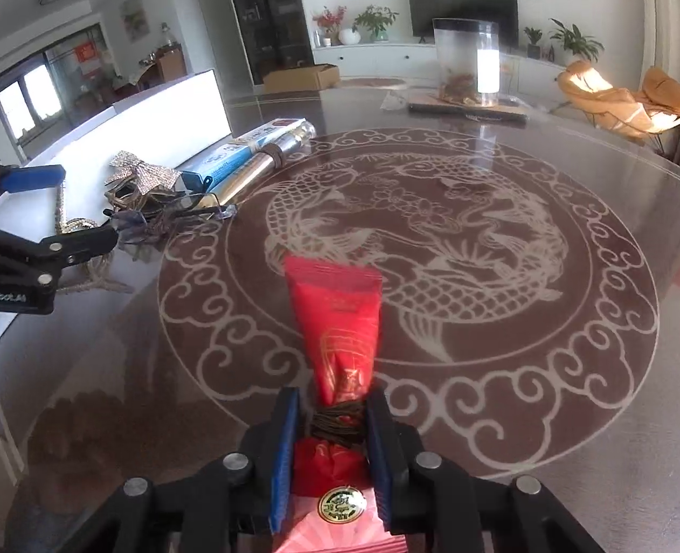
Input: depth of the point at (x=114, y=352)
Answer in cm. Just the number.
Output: 16.3
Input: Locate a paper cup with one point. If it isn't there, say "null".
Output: null
